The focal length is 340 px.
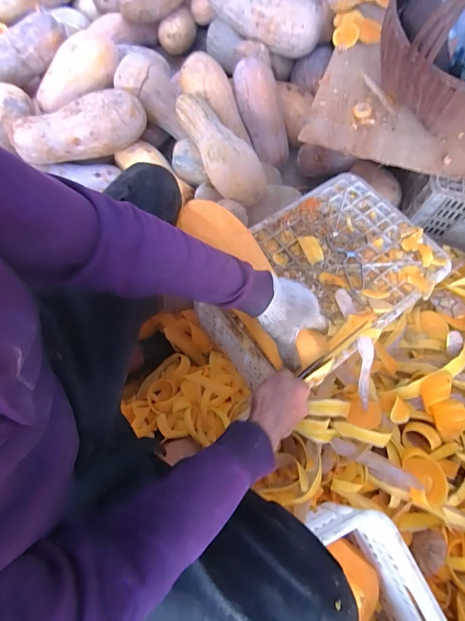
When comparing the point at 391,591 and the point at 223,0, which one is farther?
the point at 223,0

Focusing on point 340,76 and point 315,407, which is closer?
point 315,407

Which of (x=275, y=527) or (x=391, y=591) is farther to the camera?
(x=391, y=591)

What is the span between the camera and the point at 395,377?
2.766 feet

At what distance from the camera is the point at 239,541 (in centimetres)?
40.4

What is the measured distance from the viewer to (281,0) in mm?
1078

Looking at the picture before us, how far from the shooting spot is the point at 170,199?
23.71 inches

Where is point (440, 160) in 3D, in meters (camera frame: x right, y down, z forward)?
(0.560, -0.405, 0.930)

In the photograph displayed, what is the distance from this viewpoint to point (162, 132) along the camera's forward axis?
1.167 meters

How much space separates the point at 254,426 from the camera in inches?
16.71

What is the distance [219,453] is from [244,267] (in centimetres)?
25.2

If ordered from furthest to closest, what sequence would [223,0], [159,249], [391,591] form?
1. [223,0]
2. [391,591]
3. [159,249]

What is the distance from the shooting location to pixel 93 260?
1.165 feet

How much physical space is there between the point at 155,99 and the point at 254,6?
48.4 centimetres

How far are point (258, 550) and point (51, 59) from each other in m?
1.300

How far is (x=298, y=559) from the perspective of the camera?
391mm

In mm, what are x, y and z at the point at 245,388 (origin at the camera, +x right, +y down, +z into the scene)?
(32, 183, 812)

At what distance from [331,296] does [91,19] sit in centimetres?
144.9

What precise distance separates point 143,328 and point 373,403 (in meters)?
0.585

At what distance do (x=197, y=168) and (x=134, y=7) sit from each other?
701 mm

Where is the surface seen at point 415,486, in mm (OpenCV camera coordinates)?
(361, 346, 679)

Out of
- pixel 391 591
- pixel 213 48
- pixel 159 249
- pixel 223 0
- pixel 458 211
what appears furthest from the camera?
pixel 213 48

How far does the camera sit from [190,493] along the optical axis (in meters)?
0.351
